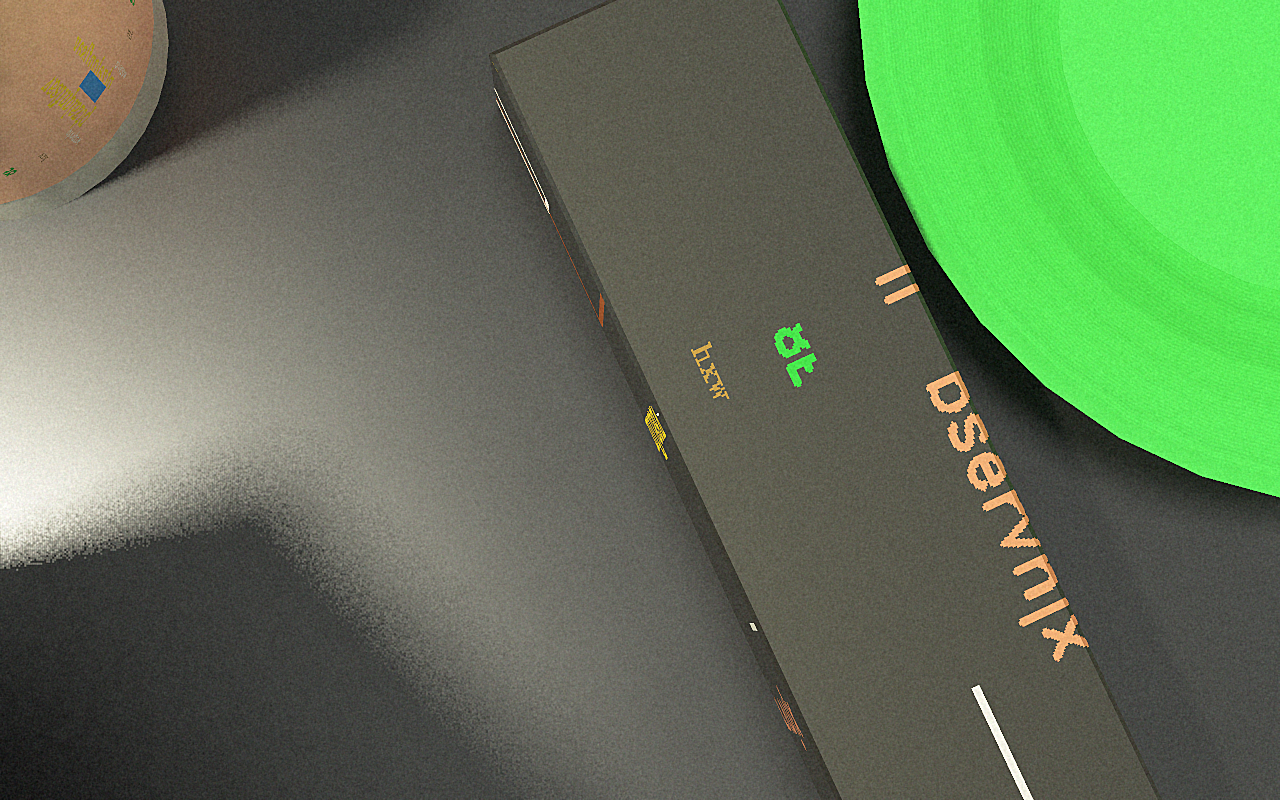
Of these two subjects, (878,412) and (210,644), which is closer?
(878,412)

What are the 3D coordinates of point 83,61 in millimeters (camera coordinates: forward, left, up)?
(368, 85, 51)

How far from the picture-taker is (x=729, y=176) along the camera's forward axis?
1.260 ft

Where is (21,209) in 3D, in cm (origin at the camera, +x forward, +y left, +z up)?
(41.2, 10.5, 3.2)

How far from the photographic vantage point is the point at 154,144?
1.378 ft

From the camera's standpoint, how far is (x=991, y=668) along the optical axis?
1.239 feet

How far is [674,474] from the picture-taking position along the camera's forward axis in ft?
1.33

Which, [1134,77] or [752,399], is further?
[1134,77]

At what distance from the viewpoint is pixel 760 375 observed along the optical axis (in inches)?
15.00

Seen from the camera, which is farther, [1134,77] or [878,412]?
[1134,77]

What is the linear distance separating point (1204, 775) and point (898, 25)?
0.453 ft

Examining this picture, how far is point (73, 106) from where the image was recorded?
37.7 cm

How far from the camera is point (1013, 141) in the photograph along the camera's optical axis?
0.41m

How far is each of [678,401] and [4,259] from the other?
124 mm

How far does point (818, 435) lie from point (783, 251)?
3.0cm

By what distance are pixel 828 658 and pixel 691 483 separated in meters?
0.04

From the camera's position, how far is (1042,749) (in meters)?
0.38

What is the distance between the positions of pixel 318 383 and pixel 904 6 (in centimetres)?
11.9

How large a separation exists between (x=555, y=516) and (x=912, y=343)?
0.238 feet

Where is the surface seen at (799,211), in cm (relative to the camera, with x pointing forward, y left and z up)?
(38.4, -2.5, 3.0)

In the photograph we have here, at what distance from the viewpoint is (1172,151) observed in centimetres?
42.0
